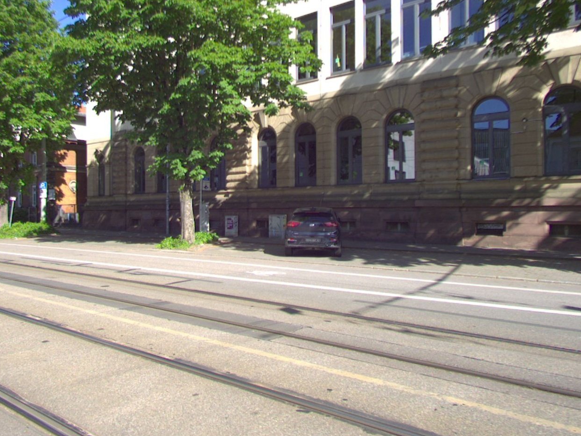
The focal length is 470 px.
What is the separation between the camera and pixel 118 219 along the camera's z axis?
2907 centimetres

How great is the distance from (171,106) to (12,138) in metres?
13.6

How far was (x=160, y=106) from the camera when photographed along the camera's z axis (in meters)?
20.0

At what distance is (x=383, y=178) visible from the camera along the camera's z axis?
785 inches

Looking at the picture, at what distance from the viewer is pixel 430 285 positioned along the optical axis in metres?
9.64

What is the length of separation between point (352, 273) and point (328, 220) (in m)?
3.72

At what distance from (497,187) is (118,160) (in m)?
22.0

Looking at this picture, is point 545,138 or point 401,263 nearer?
point 401,263

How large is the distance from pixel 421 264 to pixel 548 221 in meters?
6.13

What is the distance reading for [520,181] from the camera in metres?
17.2

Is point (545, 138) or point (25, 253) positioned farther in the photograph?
point (545, 138)

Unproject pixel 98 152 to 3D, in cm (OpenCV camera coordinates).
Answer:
(-1373, -457, 3189)

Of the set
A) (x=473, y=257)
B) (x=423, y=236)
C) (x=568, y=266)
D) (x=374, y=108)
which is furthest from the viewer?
(x=374, y=108)

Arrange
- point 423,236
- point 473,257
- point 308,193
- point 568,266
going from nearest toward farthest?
1. point 568,266
2. point 473,257
3. point 423,236
4. point 308,193

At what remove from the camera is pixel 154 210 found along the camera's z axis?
27.4 m

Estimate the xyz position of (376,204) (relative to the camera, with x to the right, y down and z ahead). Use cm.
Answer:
(347, -56, 1966)

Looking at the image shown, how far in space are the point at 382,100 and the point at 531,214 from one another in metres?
6.92

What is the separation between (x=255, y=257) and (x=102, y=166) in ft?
72.3

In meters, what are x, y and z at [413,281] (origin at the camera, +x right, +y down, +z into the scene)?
(2.52, 1.27, 10.13)

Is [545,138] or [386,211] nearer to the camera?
[545,138]

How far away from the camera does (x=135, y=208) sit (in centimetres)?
2815

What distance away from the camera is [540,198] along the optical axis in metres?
16.6

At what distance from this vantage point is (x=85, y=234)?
28.8 meters
